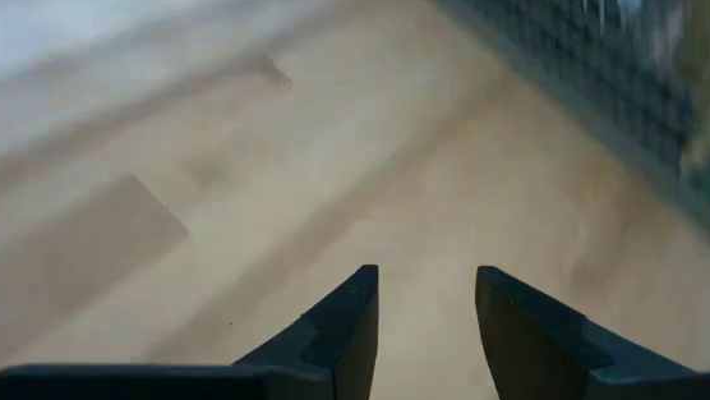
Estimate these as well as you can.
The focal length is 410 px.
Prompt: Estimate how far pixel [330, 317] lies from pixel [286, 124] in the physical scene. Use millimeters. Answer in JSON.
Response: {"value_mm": 177}

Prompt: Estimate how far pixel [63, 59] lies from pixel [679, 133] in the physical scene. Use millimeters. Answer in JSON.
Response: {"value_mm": 366}

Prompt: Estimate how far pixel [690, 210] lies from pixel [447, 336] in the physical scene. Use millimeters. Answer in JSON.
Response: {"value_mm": 200}

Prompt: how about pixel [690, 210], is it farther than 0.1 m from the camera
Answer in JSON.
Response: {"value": true}

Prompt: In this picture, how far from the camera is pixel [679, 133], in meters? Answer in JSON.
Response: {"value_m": 0.252}

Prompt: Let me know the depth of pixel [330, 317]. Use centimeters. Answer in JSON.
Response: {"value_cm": 7.2}

